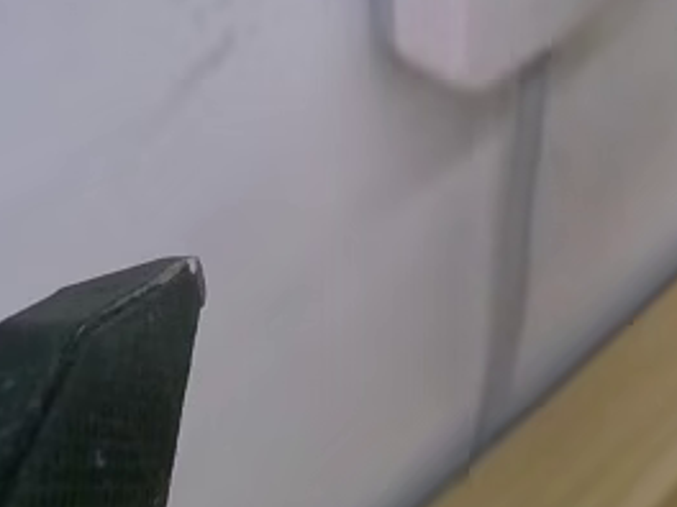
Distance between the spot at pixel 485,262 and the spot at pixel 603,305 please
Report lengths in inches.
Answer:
3.6 inches
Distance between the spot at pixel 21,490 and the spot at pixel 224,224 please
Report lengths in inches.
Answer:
6.3 inches
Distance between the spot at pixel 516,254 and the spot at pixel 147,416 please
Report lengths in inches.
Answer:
9.5 inches
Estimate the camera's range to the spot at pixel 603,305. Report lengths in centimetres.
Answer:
37.9 centimetres
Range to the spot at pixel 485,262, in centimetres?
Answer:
30.9 centimetres
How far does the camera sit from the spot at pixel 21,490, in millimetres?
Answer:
67 millimetres
